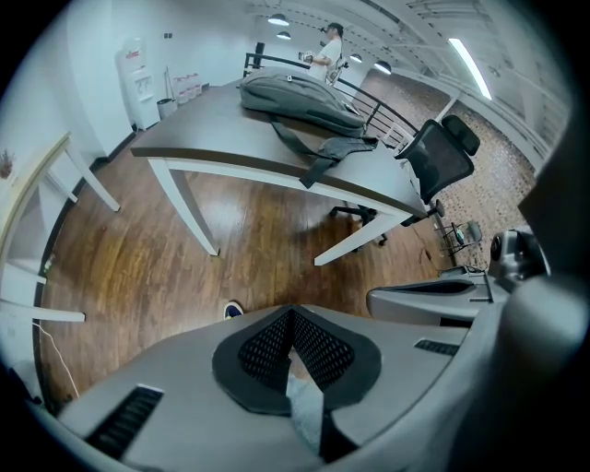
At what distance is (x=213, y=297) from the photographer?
71.1cm

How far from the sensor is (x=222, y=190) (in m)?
1.03

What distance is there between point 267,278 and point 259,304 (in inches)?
6.56

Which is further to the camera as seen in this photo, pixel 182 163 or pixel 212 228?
pixel 212 228

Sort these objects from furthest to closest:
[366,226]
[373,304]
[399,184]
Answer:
[366,226] → [399,184] → [373,304]

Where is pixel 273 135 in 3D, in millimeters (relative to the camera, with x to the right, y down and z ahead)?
(-40, -211, 264)

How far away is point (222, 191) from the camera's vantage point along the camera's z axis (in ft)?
3.38

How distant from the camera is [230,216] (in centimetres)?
95.9

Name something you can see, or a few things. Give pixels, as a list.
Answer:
- person (327, 51)
- bag (300, 93)

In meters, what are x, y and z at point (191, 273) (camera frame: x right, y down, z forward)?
(-0.614, 0.247, 0.725)

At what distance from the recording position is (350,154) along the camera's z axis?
13.02 inches

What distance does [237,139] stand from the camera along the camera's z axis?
22.9 cm

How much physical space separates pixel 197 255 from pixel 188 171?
0.80m

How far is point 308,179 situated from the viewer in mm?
245

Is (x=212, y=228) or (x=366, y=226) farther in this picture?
(x=212, y=228)

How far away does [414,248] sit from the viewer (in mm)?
1443

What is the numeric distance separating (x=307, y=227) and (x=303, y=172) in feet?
2.85

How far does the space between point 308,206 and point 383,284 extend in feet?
3.22
